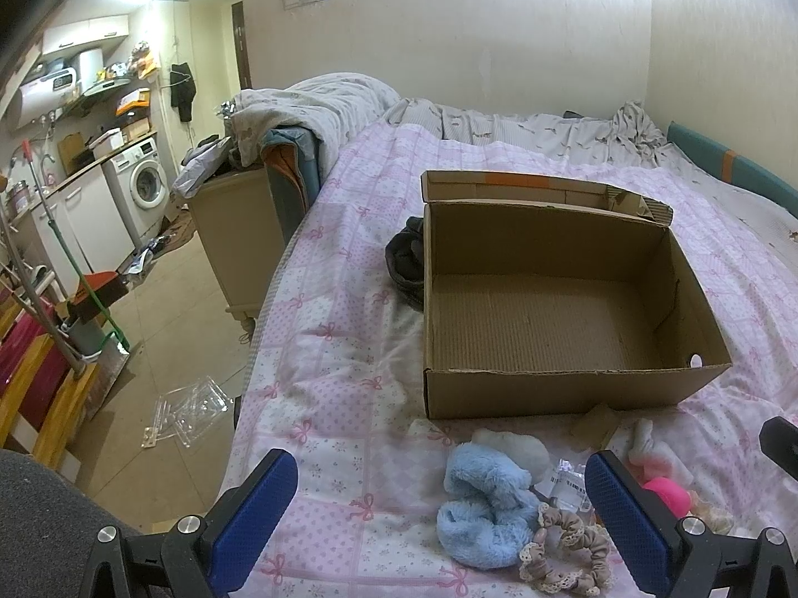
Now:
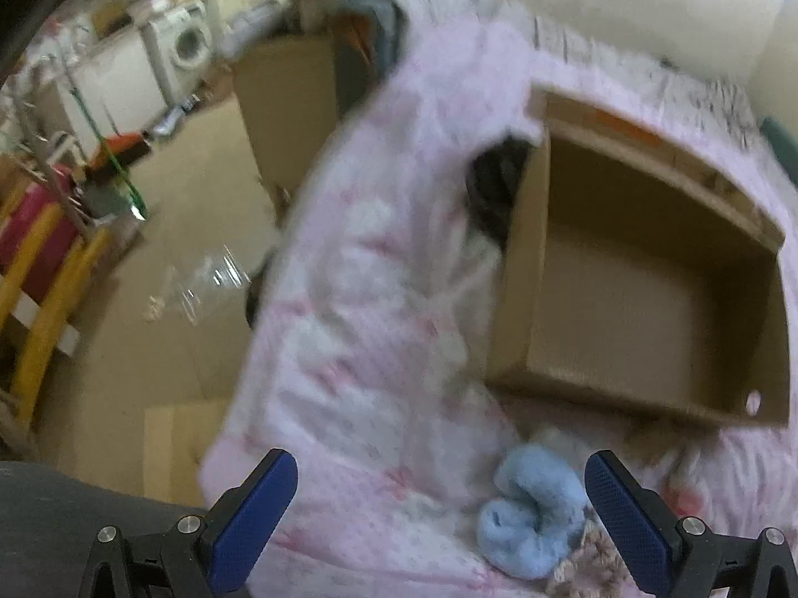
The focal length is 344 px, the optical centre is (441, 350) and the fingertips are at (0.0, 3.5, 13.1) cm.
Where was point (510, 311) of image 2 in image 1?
[426, 346]
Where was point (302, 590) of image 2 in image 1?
out of view
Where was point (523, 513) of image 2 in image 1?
[474, 507]
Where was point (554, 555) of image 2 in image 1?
[517, 540]
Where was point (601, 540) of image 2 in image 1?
[563, 518]
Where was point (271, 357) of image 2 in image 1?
[251, 431]
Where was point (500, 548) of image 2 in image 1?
[461, 542]
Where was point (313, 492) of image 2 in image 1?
[290, 521]
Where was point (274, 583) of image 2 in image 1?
out of view
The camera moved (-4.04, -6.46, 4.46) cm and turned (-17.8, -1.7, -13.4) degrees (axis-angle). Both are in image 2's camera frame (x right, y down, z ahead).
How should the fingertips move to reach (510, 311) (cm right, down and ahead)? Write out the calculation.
Same point in image 1: (426, 346)
Lens distortion: small
Without the rotation = (426, 346) rotated by (17.8, 1.7, 13.4) degrees = (450, 234)
Shift in y = 234 - 311 = -77 px
Pixels from centre = 234 - 350 = -116 px
Depth = (focal length * move down - pixels from centre * move ahead) / shift = (344 * (-6.46) - (-116) * 4.46) / (-77) = (-2222.24 - (-517.36)) / (-77) = -1704.88 / (-77) = 22.1 cm
Right of the camera = (x - centre x) * depth / focal length = (510 - 441) * 22.1 / 344 = 4.4 cm
Down from the camera = (y - centre y) * depth / focal length = (311 - 350) * 22.1 / 344 = -2.5 cm
Offset = (right, down, depth) - fingertips = (4.4, -2.5, 22.1) - (0.0, 3.5, 13.1) = (4.4, -6.0, 9.0) cm
Would closing now pinch that exact spot? no
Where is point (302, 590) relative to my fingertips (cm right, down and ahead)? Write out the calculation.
Same point in image 1: out of view, so can't triangulate
Estimated depth ≈ 16.7 cm
Right of the camera ≈ -8.9 cm
Down from the camera ≈ 15.3 cm
Offset = (right, down, depth) - fingertips = (-8.9, 15.3, 16.7) - (0.0, 3.5, 13.1) = (-8.9, 11.8, 3.6) cm
Would closing now pinch that exact spot? no
